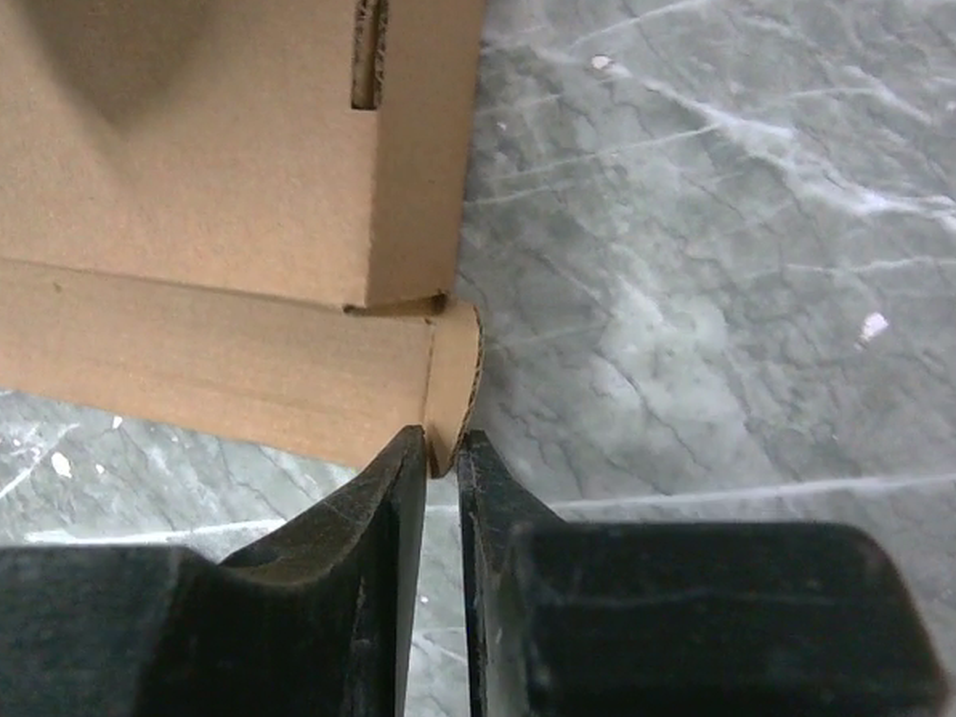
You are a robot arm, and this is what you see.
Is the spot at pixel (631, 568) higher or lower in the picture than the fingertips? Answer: lower
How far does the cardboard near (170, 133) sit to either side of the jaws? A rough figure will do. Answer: 5 centimeters to the left
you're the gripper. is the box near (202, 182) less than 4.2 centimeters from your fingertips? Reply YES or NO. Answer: NO
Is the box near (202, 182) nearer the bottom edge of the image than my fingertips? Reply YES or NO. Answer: NO
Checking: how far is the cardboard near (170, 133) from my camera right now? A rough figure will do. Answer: 10 centimeters
